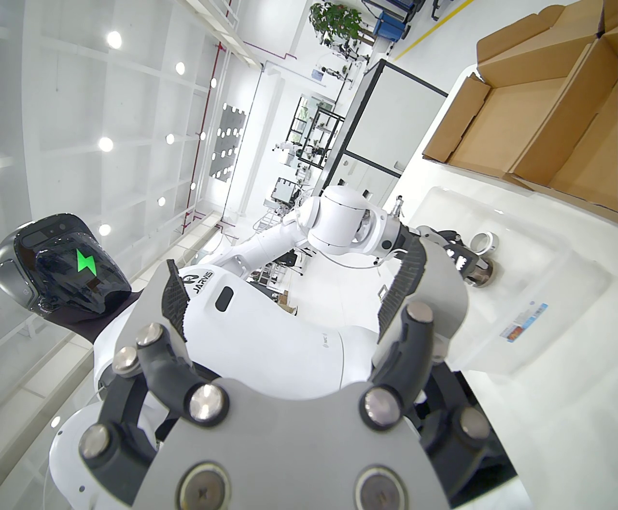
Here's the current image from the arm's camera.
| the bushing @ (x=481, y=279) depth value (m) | 0.37 |
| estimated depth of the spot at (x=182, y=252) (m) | 6.27 |
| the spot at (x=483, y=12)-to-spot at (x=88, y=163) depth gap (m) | 1.64 |
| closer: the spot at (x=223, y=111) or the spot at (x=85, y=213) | spot at (x=85, y=213) |
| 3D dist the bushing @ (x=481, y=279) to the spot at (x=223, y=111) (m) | 7.00 |
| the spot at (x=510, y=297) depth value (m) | 0.33 |
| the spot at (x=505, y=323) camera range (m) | 0.24 |
